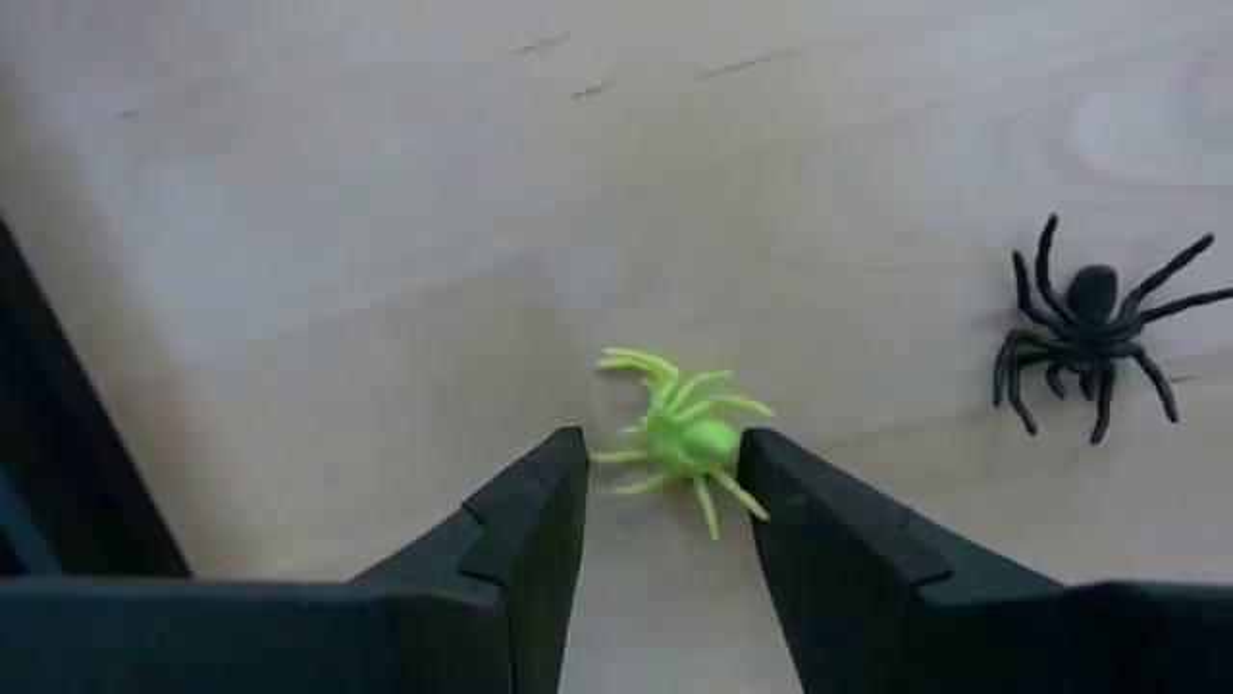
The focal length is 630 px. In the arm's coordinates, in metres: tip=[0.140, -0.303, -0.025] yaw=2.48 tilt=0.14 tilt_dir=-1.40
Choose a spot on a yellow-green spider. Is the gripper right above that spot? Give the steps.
Yellow-green spider: pixel (690, 440)
Where the gripper would land: (678, 461)
Offset right in the picture ≈ 0.002 m
Offset up in the picture ≈ 0.009 m
Picture right, in the arm's axes = (cos(yaw), sin(yaw)) = (cos(2.48), sin(2.48)) = (-0.789, 0.614)
Picture up, in the arm's axes = (-sin(yaw), cos(yaw)) = (-0.614, -0.789)
Move = offset right × picture right + offset up × picture up = 0.002 × (-0.789, 0.614) + 0.009 × (-0.614, -0.789) = (-0.007, -0.006) m
Goal = tip + move = (0.140, -0.303) + (-0.007, -0.006) = (0.133, -0.309) m
Distance to move = √((-0.007)² + (-0.006)²) = 0.009 m
Lined up (within 0.02 m)? 0.009 < 0.02, so yes
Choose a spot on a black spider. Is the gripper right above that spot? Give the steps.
Black spider: pixel (1093, 338)
Where the gripper would land: (678, 461)
Offset right in the picture ≈ 0.057 m
Offset up in the picture ≈ 0.026 m
Picture right, in the arm's axes = (cos(yaw), sin(yaw)) = (cos(2.48), sin(2.48)) = (-0.789, 0.614)
Picture up, in the arm's axes = (-sin(yaw), cos(yaw)) = (-0.614, -0.789)
Move = offset right × picture right + offset up × picture up = 0.057 × (-0.789, 0.614) + 0.026 × (-0.614, -0.789) = (-0.061, 0.014) m
Goal = tip + move = (0.140, -0.303) + (-0.061, 0.014) = (0.079, -0.289) m
Distance to move = √((-0.061)² + 0.014²) = 0.063 m
Lined up (within 0.02 m)? 0.063 ≥ 0.02, so no
